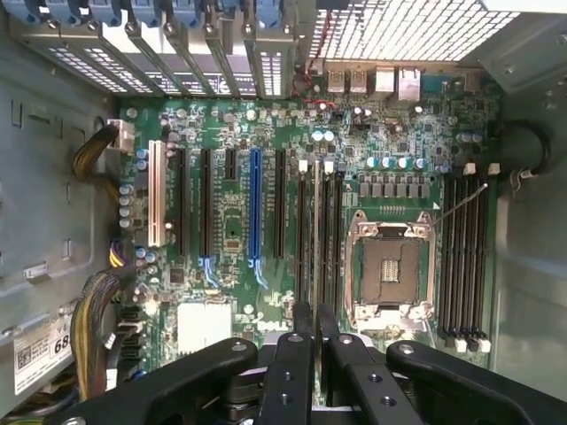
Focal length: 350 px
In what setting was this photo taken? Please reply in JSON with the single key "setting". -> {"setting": "inside an open computer case"}
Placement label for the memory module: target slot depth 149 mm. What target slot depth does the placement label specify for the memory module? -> 149 mm
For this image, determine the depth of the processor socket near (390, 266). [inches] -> 11.6 inches
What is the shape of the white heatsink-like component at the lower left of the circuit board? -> It is roughly square.
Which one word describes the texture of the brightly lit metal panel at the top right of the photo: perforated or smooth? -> Perforated
